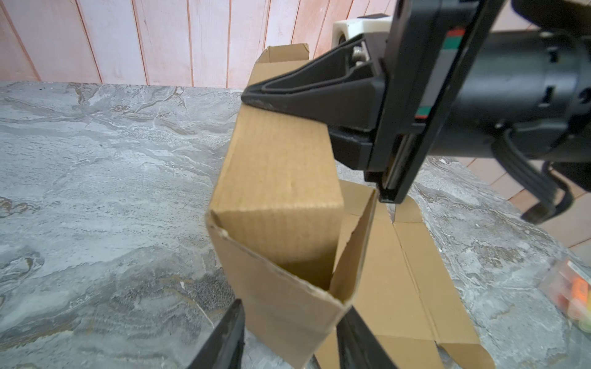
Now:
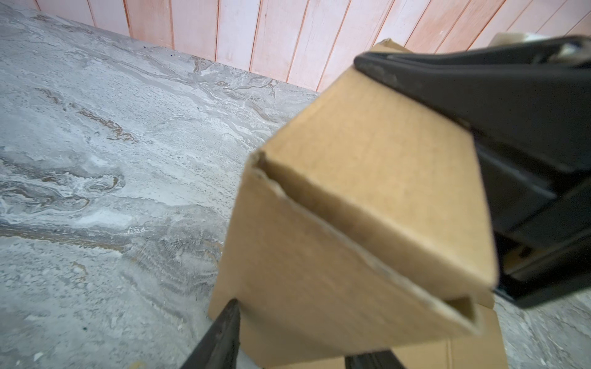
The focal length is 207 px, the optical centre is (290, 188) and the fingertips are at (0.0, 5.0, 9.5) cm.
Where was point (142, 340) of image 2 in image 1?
out of view
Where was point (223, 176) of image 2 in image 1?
[157, 208]
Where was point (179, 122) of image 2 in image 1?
[83, 168]
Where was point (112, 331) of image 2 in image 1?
out of view
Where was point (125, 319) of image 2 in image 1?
out of view
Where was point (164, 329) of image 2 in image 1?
out of view
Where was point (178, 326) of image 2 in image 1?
[161, 364]
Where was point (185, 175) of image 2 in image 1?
[113, 223]
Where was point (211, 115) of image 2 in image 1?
[120, 148]
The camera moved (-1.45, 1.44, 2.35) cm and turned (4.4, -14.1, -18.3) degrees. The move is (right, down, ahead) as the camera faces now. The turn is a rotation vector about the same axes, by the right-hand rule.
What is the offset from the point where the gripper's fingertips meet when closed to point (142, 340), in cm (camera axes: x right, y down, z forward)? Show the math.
Same point in image 1: out of view, so can't triangulate
Estimated depth: about 13.3 cm
Right of the camera: about -9.5 cm
Down from the camera: about 9.2 cm
From the fingertips = (right, down, depth) - fingertips = (-9.5, 9.2, 13.3) - (0.0, 5.0, 9.5) = (-9.5, 4.2, 3.8) cm
Is that point where the fingertips would close? no
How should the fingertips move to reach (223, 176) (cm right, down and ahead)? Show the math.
Same point in image 1: (157, 208)
Lens distortion: small, but non-square pixels can throw off triangulation
Estimated depth: about 23.0 cm
Right of the camera = (x - centre x) * depth / focal length = (223 - 290) * 23.0 / 207 = -7.4 cm
Down from the camera = (y - centre y) * depth / focal length = (176 - 188) * 23.0 / 207 = -1.3 cm
From the fingertips = (right, down, depth) - fingertips = (-7.4, -1.3, 23.0) - (0.0, 5.0, 9.5) = (-7.4, -6.3, 13.5) cm
Is that point where the fingertips would close? no
